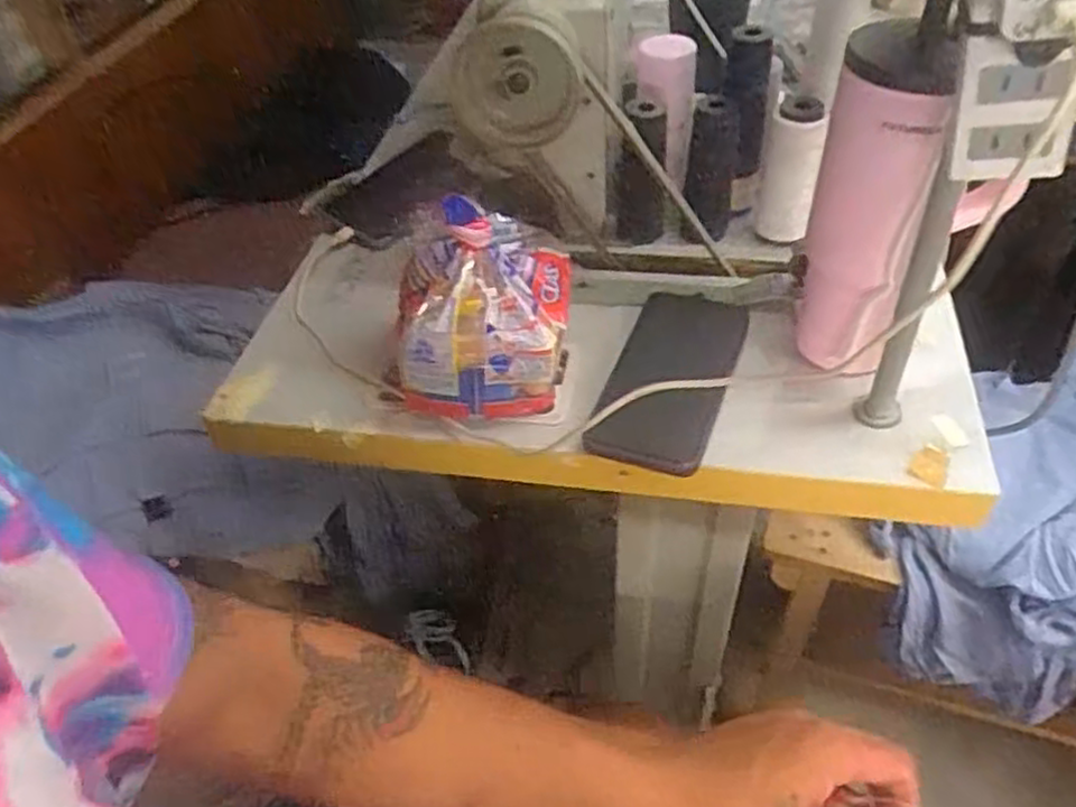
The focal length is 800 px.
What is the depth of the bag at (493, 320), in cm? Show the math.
Edge pixels: (465, 195), (465, 417)
Real size ≈ 15.2 cm
Size in the image = 417 - 195 = 222 px
Distance from the camera = focal length · real size / size in the image = 800 · 15.2 / 222 = 54.8 cm
